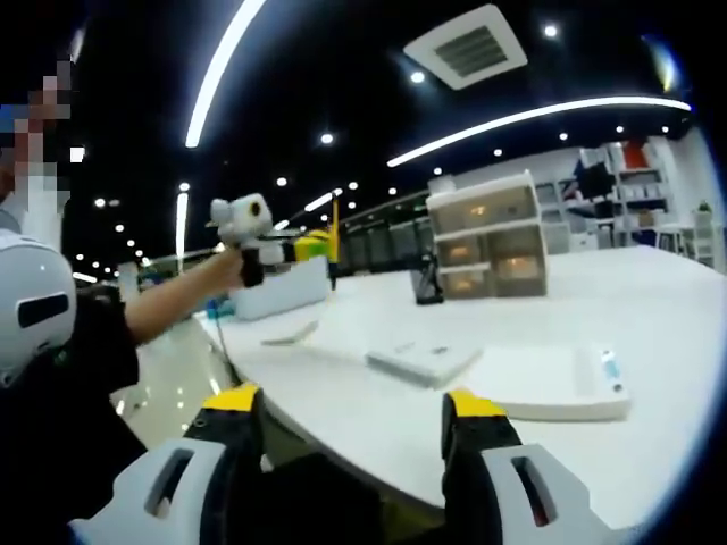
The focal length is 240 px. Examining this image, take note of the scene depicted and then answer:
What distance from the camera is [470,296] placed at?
0.446 m

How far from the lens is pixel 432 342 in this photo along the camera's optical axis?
284mm

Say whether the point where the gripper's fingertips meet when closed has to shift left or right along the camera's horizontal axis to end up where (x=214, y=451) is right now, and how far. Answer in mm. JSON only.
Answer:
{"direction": "left", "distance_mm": 58}

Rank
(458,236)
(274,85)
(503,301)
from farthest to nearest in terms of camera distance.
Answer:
(274,85)
(458,236)
(503,301)

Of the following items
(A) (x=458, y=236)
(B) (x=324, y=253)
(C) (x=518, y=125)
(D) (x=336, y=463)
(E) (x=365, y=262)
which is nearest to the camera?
(D) (x=336, y=463)

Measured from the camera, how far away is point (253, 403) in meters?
0.092

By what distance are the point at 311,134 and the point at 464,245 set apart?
3.372 meters

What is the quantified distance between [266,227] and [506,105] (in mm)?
3880

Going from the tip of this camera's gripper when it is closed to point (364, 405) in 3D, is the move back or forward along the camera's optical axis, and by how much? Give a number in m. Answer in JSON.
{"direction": "forward", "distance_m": 0.069}

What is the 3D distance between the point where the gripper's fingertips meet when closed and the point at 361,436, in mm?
68

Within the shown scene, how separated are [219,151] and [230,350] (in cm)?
343.5

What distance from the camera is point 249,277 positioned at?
1.191 ft

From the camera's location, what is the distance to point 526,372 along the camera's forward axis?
152mm

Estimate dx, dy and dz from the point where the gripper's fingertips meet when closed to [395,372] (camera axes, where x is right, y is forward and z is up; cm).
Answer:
(3.0, 11.5, -4.3)

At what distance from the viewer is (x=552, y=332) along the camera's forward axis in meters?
0.221

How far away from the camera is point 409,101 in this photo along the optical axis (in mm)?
2451

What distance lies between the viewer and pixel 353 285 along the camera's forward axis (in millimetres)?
1274

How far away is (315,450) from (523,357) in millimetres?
205

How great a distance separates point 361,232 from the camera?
5.656 m

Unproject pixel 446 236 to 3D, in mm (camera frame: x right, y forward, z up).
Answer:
(182, 460, 90)

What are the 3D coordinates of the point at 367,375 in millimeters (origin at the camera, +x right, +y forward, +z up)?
(12, 258, -106)

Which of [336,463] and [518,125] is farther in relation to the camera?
[518,125]

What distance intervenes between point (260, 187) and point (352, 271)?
9.460ft

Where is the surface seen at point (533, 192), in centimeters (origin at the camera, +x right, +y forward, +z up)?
(31.2, 32.2, 15.8)

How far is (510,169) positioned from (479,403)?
5.698 metres

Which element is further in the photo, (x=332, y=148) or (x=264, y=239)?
(x=332, y=148)

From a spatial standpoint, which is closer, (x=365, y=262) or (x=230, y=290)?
(x=230, y=290)
